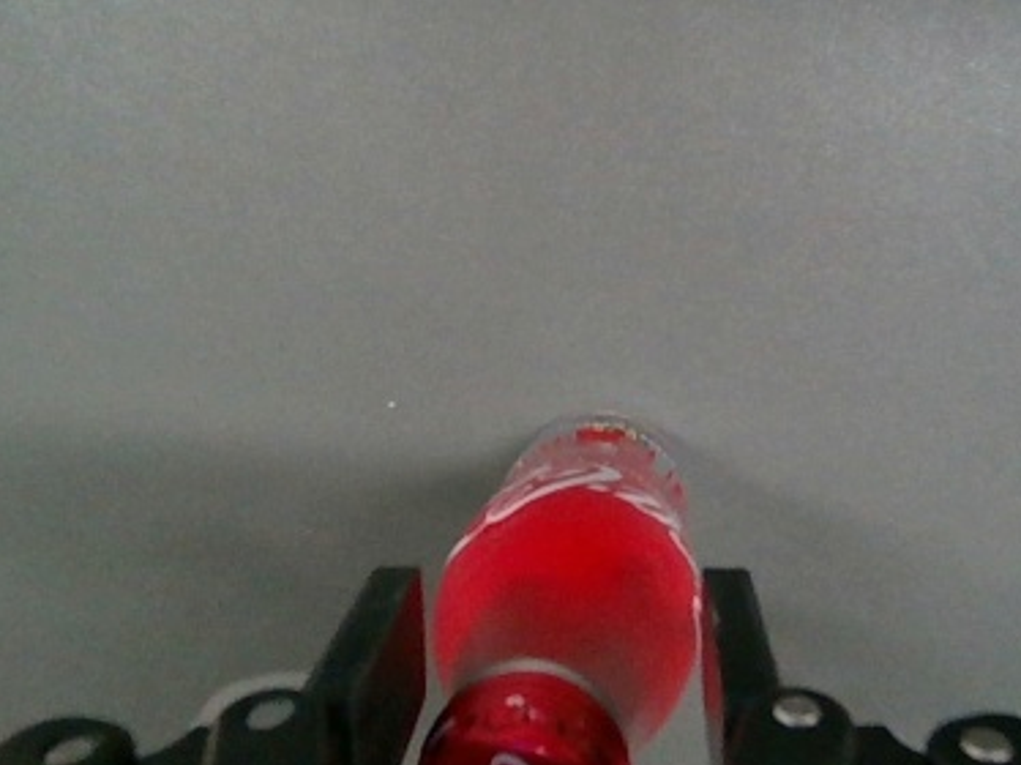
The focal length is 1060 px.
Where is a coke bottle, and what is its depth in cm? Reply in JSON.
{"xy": [574, 588], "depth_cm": 16.5}
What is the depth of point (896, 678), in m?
0.31
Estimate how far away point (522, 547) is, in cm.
17.5
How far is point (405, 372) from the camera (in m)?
0.31
